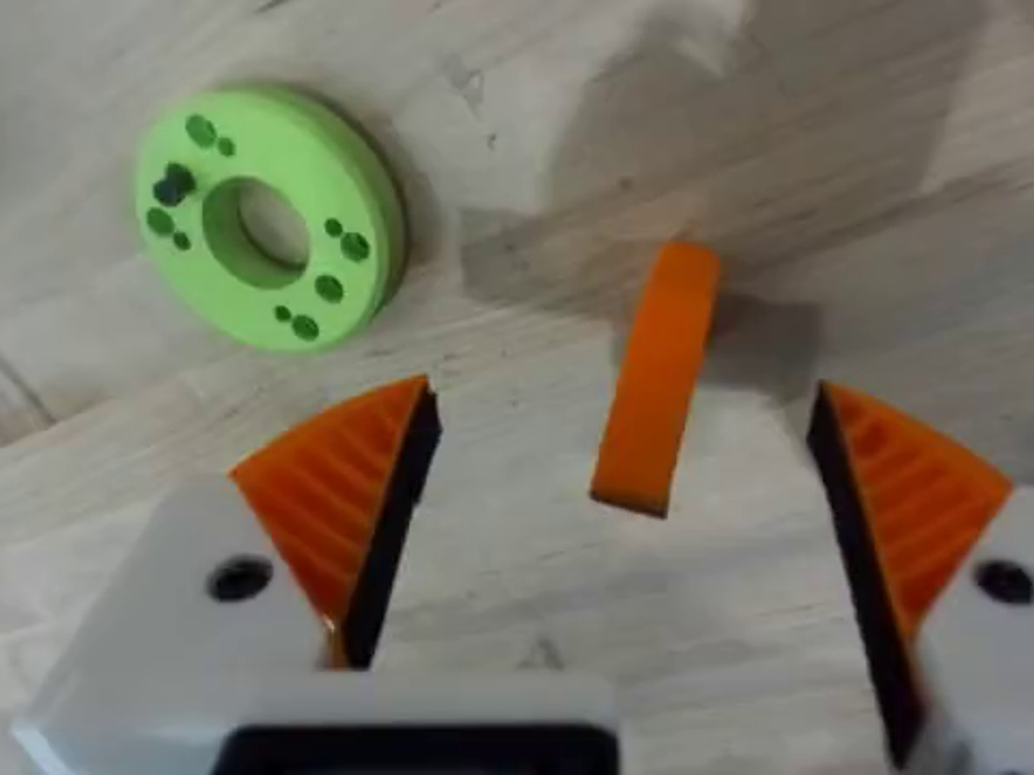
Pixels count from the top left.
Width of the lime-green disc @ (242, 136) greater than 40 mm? Yes
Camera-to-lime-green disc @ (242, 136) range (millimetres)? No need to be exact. 247
